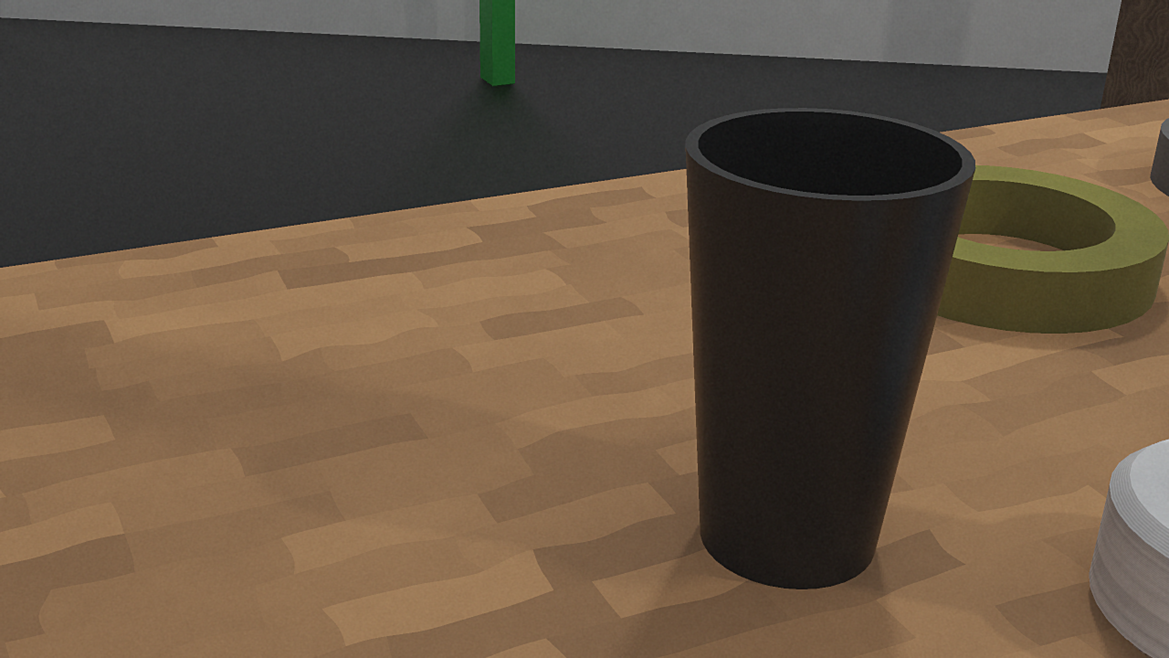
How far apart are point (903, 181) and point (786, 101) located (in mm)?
3034

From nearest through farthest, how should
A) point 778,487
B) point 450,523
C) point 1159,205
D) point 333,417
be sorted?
1. point 778,487
2. point 450,523
3. point 333,417
4. point 1159,205

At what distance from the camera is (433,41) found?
375.2 centimetres

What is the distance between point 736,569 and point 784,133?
11.3 cm

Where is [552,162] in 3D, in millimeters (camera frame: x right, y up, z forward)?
(-69, 355, 2852)

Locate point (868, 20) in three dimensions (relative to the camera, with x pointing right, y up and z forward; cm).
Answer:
(77.0, 83.4, 362.2)

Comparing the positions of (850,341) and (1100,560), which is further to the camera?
(1100,560)

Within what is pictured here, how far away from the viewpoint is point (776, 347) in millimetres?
307

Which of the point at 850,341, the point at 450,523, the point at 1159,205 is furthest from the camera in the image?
the point at 1159,205

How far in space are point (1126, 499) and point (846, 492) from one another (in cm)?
6.7

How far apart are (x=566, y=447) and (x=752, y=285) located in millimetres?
117

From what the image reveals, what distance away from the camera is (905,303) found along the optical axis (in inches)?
11.92

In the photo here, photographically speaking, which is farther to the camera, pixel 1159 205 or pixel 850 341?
pixel 1159 205

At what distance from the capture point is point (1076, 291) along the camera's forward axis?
47.3 cm

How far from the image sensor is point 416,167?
2.801 metres

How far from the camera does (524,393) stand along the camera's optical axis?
16.98 inches

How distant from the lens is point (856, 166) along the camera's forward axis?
34.4cm

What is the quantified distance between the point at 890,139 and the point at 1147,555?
0.117 metres

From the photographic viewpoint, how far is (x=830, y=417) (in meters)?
0.314

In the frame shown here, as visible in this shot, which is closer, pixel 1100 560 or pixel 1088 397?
pixel 1100 560

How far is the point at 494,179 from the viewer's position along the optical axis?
2.746m

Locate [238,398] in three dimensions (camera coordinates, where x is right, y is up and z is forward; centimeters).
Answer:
(-10.9, -2.2, 42.4)

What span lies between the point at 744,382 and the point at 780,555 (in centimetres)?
5.0
